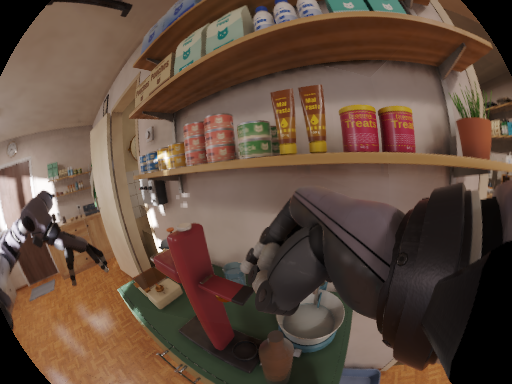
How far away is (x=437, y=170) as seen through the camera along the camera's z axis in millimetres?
271

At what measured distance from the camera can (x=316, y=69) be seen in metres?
0.38

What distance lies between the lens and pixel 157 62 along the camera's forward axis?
1.739 feet

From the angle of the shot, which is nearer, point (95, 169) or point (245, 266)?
point (245, 266)

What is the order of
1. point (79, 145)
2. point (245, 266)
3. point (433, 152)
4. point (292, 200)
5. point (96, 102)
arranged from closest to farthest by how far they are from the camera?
1. point (292, 200)
2. point (245, 266)
3. point (433, 152)
4. point (96, 102)
5. point (79, 145)

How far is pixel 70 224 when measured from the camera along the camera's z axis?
1.43 m

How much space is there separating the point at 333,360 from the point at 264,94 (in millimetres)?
784

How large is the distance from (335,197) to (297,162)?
203 millimetres

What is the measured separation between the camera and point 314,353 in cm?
27.8

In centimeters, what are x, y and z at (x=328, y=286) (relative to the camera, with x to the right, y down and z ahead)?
(26.2, 34.2, 50.8)

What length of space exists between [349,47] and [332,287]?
0.73 meters

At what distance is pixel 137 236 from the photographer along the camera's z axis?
1534mm

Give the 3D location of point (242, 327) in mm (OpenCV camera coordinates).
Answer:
(-41, 414, 401)

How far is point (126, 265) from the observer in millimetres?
1607

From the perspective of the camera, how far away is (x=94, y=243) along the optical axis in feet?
5.85

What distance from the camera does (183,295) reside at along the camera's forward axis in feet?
1.77

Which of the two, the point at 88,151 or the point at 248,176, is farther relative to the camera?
the point at 88,151

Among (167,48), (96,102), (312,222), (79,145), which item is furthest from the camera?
(79,145)

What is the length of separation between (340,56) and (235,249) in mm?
762

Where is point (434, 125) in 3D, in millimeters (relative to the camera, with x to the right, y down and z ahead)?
(488, -182, 249)

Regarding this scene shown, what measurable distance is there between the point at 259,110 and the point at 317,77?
20.9 centimetres

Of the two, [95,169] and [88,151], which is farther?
[88,151]

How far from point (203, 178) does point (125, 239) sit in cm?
151.9
